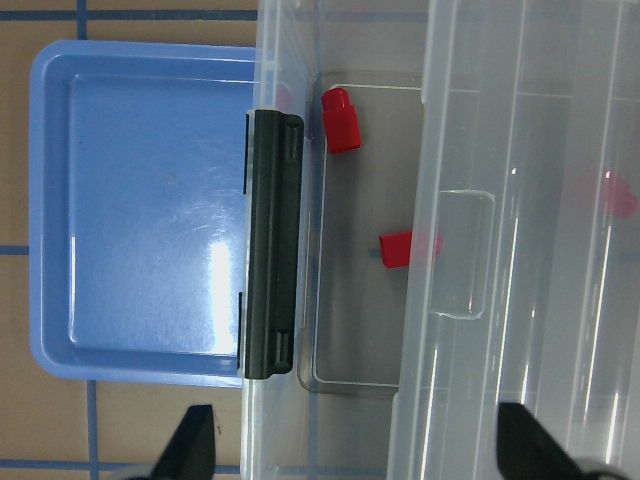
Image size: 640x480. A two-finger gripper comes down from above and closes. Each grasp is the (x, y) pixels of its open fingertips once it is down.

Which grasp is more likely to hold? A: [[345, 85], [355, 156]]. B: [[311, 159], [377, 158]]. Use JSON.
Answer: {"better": "A", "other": "slips"}

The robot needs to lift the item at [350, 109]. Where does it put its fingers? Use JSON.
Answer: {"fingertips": [[329, 85], [347, 161]]}

